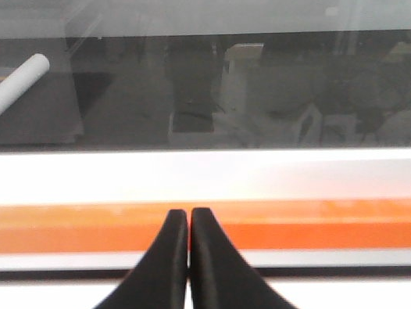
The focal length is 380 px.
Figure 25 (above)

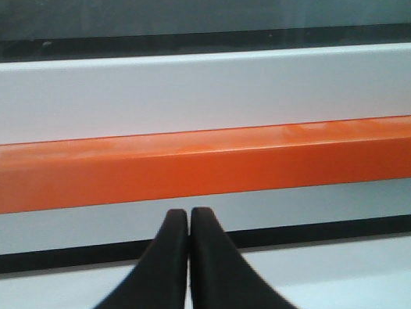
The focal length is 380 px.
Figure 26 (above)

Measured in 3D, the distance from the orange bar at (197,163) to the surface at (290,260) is 8.6 cm.
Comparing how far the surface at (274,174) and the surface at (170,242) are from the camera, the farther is the surface at (274,174).
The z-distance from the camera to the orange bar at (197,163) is 17.1 cm.
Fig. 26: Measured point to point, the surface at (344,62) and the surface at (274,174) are 6.3 cm apart.
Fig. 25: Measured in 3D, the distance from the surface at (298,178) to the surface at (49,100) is 50.8 cm.
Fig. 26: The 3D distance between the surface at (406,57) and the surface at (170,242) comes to 15.6 cm.
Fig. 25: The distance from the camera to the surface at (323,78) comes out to 68.6 cm.
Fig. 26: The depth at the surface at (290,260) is 21.5 cm.
